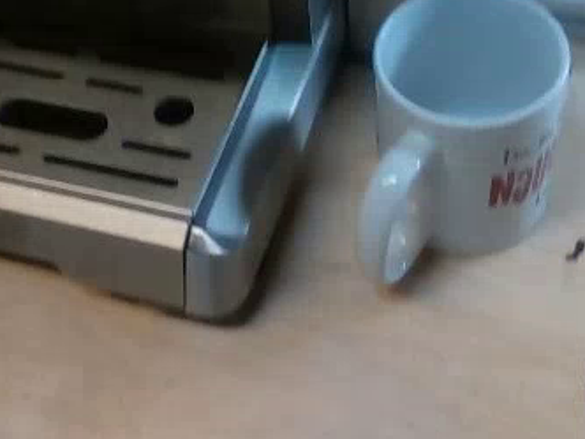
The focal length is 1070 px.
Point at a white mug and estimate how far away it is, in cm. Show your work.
Position in the image: (471, 53)
Edges: (378, 128), (553, 144)
Apparent span = √((553 - 378)² + (144 - 128)²) = 176 px
Actual span ≈ 7.4 cm
Depth = focal length × actual span / apparent span = 1070 × 7.4 / 176 = 45.0 cm
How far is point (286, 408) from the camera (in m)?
0.460
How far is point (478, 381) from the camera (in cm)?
46.0
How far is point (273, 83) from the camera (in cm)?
51.0
